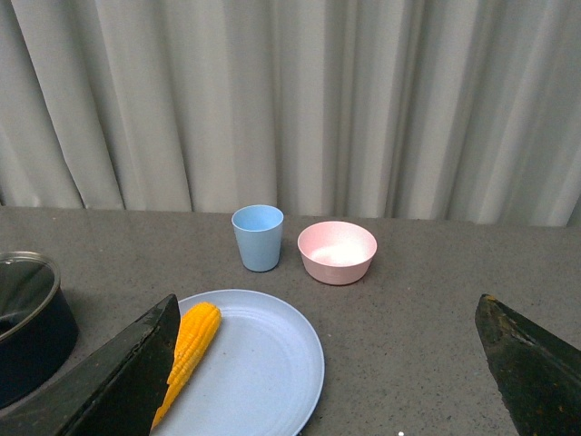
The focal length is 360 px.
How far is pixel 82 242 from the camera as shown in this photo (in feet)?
2.075

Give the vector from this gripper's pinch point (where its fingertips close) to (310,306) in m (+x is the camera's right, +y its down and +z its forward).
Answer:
(0.018, 0.091, 0.388)

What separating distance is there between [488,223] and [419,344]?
0.357 metres

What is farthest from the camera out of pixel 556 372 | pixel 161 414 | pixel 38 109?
pixel 38 109

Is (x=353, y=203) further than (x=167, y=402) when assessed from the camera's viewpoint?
Yes

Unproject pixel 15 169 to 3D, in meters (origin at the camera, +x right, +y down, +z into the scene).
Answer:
(-0.544, -0.105, 0.707)

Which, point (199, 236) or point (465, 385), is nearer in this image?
point (465, 385)

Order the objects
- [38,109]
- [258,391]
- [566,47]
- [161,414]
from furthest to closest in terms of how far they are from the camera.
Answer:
[38,109], [566,47], [258,391], [161,414]

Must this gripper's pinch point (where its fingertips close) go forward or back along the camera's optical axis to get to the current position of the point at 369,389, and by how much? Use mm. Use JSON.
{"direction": "forward", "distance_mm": 280}

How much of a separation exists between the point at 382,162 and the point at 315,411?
0.440m

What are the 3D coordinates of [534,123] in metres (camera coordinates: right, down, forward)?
(0.410, -0.166, 0.604)

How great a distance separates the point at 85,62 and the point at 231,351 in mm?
537

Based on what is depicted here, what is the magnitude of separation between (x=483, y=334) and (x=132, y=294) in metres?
0.508

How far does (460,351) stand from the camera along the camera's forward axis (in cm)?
42.0

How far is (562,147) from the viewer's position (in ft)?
2.006

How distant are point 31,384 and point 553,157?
829 mm

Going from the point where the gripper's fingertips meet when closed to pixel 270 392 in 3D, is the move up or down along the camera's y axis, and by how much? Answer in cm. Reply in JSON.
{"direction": "down", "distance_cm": 15.4}

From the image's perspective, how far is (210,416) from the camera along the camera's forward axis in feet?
1.155

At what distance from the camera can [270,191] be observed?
70.5 cm

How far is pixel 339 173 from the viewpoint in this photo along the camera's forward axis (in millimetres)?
698

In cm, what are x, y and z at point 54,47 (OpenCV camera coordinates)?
(-37.0, -27.4, 56.1)

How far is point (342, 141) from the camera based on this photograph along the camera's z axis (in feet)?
2.193

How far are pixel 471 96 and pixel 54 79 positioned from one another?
0.691 metres

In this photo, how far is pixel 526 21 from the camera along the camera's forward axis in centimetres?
53.0

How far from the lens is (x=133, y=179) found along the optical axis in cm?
70.2

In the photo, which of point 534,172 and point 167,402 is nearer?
point 167,402

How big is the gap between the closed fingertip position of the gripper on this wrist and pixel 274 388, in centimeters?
31.7
